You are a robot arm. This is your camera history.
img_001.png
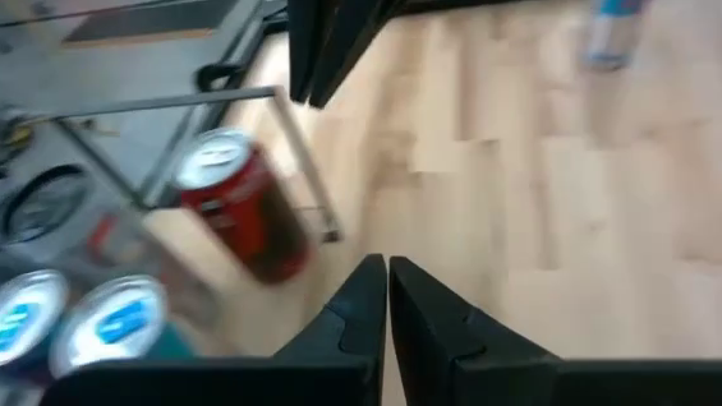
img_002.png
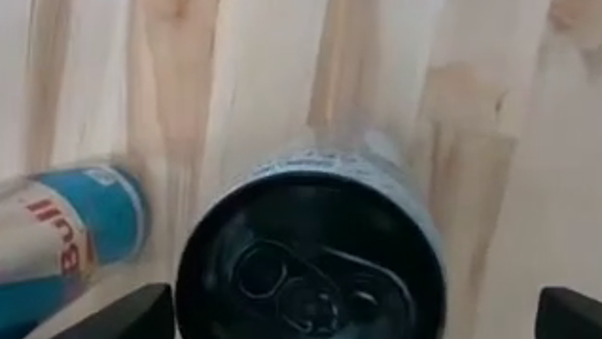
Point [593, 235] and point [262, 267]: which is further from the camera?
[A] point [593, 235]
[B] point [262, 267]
A
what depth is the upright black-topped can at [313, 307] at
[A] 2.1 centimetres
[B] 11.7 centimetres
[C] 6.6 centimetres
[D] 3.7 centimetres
B
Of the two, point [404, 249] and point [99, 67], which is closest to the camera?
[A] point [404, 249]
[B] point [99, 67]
A
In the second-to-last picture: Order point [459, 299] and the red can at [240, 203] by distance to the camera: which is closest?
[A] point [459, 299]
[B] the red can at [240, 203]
A
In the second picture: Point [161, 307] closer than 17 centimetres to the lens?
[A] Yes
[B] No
A
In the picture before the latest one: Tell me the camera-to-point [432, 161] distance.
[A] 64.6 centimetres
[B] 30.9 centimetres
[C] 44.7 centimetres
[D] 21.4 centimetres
C
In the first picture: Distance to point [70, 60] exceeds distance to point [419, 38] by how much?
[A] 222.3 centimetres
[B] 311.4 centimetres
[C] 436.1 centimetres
A
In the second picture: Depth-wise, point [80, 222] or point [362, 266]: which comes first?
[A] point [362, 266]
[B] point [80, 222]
A
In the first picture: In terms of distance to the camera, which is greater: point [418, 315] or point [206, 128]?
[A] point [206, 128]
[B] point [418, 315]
A
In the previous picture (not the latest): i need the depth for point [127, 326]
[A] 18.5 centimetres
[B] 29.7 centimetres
A
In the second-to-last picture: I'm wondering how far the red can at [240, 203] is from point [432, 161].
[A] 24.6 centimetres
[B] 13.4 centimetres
A
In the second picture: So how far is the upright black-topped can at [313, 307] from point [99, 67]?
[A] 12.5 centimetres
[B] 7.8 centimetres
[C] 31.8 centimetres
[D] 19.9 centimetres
D
